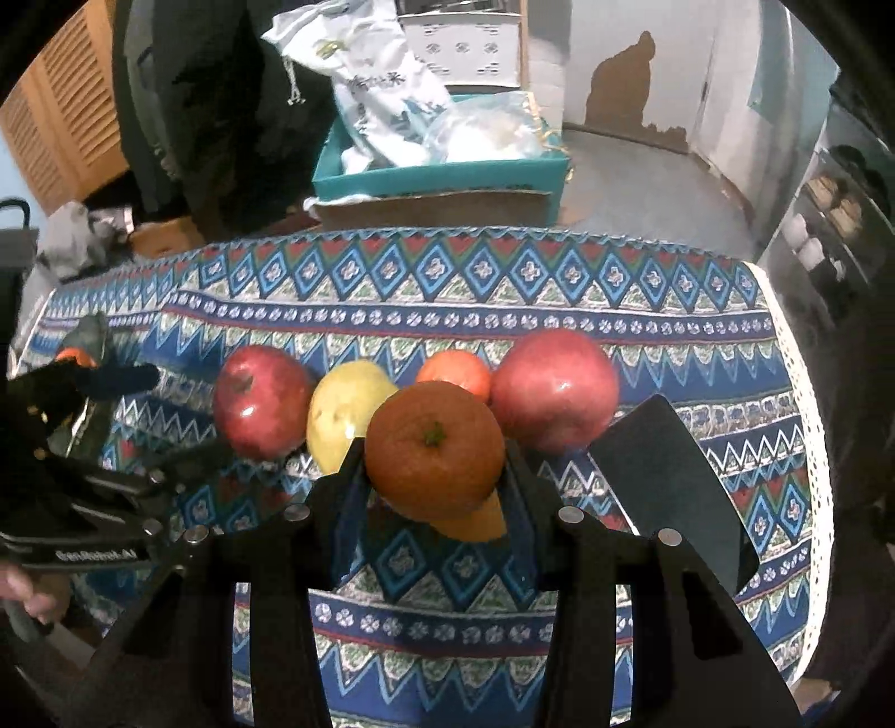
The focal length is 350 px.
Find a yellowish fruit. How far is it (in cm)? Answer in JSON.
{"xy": [346, 397], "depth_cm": 16.5}
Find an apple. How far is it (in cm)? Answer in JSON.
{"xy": [554, 387], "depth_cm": 15.4}
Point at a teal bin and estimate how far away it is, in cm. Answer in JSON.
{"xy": [545, 173], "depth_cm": 39.4}
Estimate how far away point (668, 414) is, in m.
0.193
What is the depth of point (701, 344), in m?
0.215
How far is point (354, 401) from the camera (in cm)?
16.4
